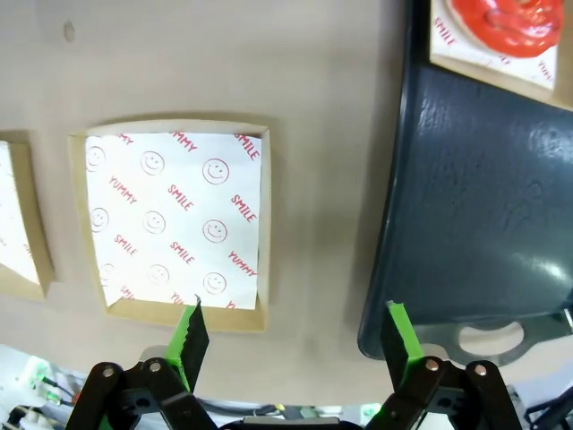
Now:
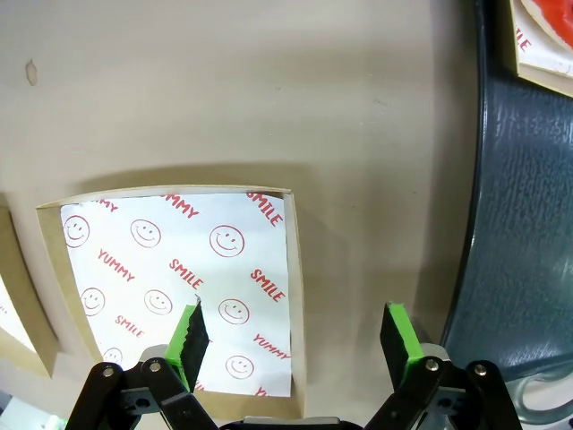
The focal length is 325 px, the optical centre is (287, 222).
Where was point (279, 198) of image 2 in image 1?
[258, 138]
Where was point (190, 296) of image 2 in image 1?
[181, 216]
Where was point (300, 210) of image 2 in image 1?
[272, 150]
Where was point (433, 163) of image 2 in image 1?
[373, 124]
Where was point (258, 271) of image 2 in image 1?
[237, 196]
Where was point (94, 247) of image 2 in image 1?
[107, 174]
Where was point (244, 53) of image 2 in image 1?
[243, 35]
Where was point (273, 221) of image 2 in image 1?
[252, 156]
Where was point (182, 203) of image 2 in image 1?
[185, 140]
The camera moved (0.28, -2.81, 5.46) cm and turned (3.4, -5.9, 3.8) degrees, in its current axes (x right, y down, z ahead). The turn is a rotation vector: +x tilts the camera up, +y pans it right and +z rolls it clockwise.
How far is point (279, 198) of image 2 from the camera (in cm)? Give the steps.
Match in image 1: (258, 138)
Lens distortion: small
With the camera's turn undone = (258, 138) rotated by (-3.4, 5.9, -3.8) degrees = (287, 160)
Parallax in y = 160 - 198 = -38 px
Pixels from centre = 160 - 222 = -62 px
Depth = (focal length * move down - pixels from centre * move ahead) / parallax = (325 * (-2.81) - (-62) * 5.46) / (-38) = (-913.25 - (-338.52)) / (-38) = -574.73 / (-38) = 15.1 cm
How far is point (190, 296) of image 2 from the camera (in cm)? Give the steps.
Match in image 1: (181, 216)
Lens distortion: small
With the camera's turn undone = (181, 216) rotated by (-3.4, 5.9, -3.8) degrees = (217, 241)
Parallax in y = 241 - 296 = -55 px
Pixels from centre = 241 - 222 = 19 px
Depth = (focal length * move down - pixels from centre * move ahead) / parallax = (325 * (-2.81) - 19 * 5.46) / (-55) = (-913.25 - 103.74) / (-55) = -1016.99 / (-55) = 18.5 cm
